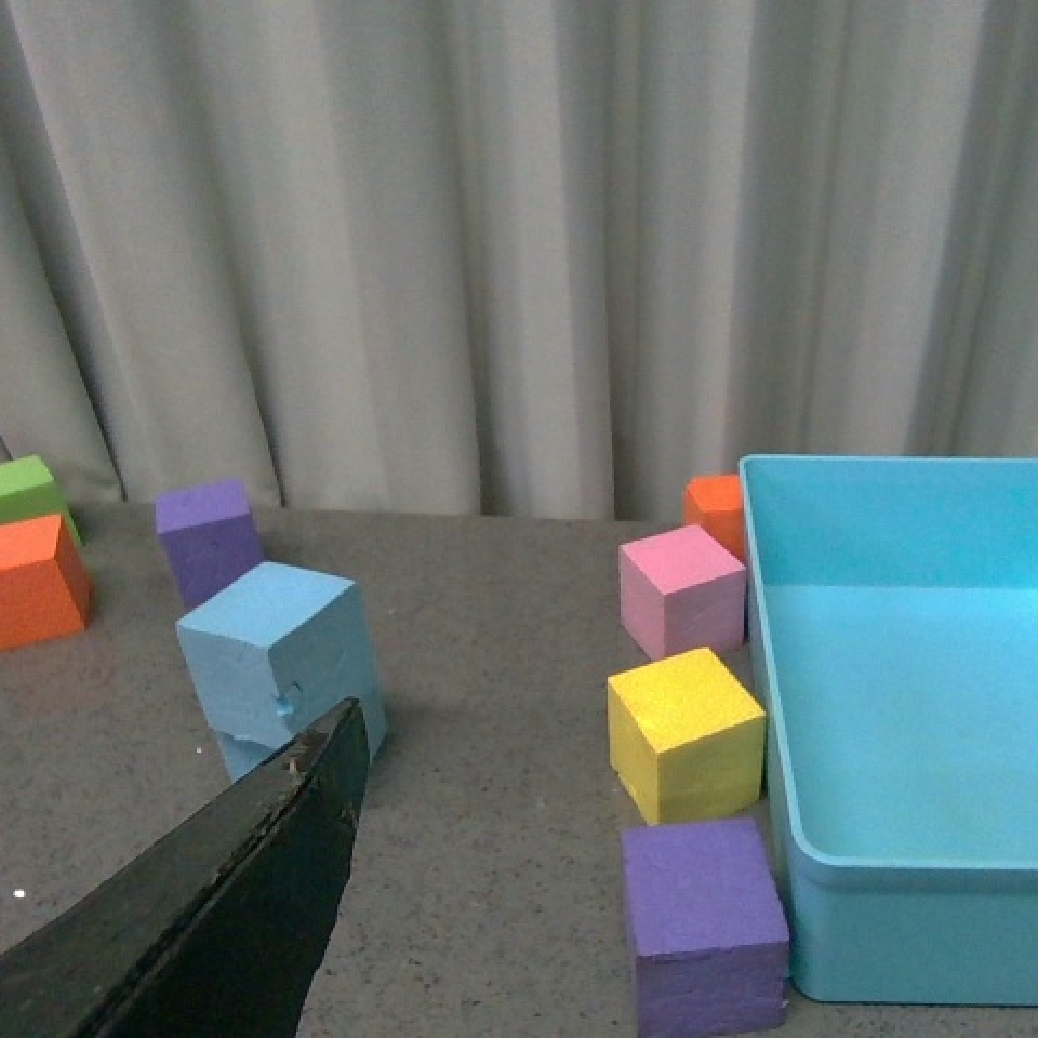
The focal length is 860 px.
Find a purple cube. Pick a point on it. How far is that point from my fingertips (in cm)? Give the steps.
Where the fingertips would meet: pixel (700, 723), depth ~ 10.0 cm
Purple cube: pixel (706, 917), depth ~ 32.2 cm
Forward = object depth - fingertip depth = 32.2 - 10.0 = 22.2 cm
Right of the fingertips ~ 2.0 cm
Down from the fingertips ~ 12.3 cm
Straight-line distance = sqrt(forward**2 + right**2 + down**2) = sqrt(22.2**2 + 2.0**2 + 12.3**2) = 25.5 cm
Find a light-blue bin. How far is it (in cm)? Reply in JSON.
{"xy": [946, 604], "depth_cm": 60.0}
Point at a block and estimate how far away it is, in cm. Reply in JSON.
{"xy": [686, 729], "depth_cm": 40.4}
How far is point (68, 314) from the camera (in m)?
0.674
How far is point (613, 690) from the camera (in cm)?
42.9
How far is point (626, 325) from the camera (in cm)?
67.8
